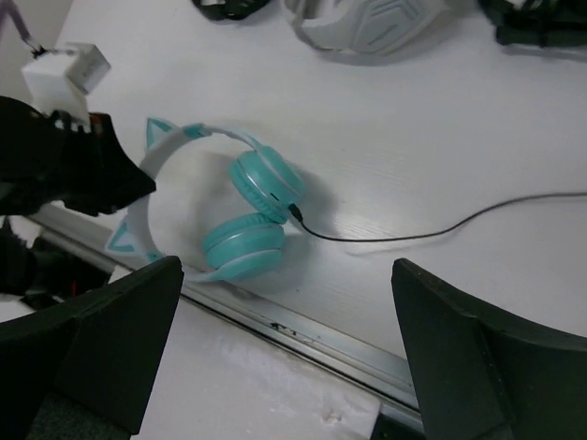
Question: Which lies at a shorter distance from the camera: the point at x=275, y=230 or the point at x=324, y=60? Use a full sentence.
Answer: Of the point at x=324, y=60 and the point at x=275, y=230, the one nearer the lens is the point at x=275, y=230.

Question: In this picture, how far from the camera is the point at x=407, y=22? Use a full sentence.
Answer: Seen from the camera, the point at x=407, y=22 lies at a depth of 37.0cm.

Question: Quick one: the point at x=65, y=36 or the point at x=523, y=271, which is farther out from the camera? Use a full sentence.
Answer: Depth comparison of the point at x=523, y=271 and the point at x=65, y=36: the farther is the point at x=65, y=36.

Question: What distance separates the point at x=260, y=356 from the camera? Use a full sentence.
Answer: The point at x=260, y=356 sits 41.8cm from the camera.

